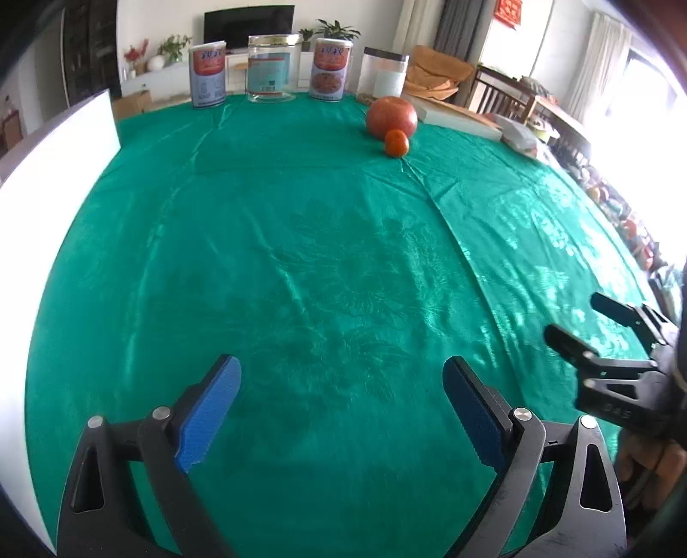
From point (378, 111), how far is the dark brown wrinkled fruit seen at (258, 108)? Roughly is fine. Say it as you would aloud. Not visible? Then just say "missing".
missing
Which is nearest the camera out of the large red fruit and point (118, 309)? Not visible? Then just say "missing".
Point (118, 309).
